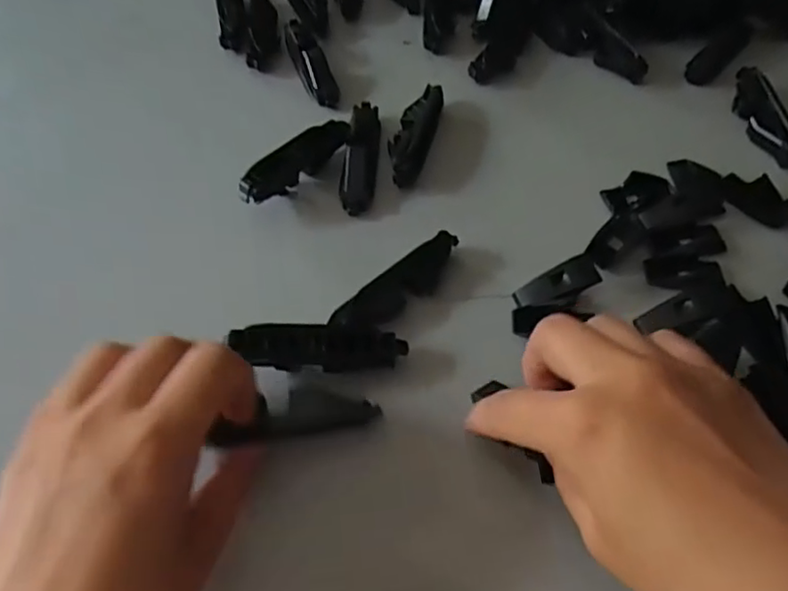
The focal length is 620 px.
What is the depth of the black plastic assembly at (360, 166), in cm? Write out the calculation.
Edges: (371, 105), (351, 216)
True size: about 6.5 cm
Size in the image = sqrt((371 - 351)^2 + (216 - 105)^2) = 113 px
Distance = focal length * true size / size in the image = 620 * 6.5 / 113 = 35.7 cm
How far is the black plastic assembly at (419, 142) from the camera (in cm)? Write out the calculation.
Edges: (434, 85), (397, 187)
True size: about 6.4 cm
Size in the image = sqrt((434 - 397)^2 + (187 - 85)^2) = 109 px
Distance = focal length * true size / size in the image = 620 * 6.4 / 109 = 36.4 cm
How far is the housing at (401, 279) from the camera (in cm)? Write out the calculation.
Edges: (333, 325), (455, 236)
True size: about 7.4 cm
Size in the image = sqrt((455 - 333)^2 + (325 - 236)^2) = 151 px
Distance = focal length * true size / size in the image = 620 * 7.4 / 151 = 30.4 cm
